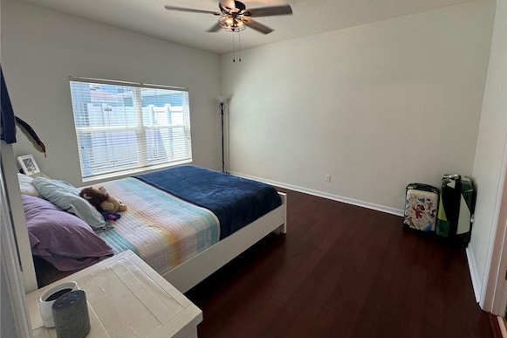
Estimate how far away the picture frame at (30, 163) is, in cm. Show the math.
Opposite edges: (23, 155), (33, 175)
Physical size ≈ 25.9 cm
Apparent size = √((33 − 23)² + (175 − 155)²) = 22 px
Focal length ≈ 230 px
Depth = focal length × physical size ÷ apparent size = 230 × 25.9 ÷ 22 = 270.8 cm
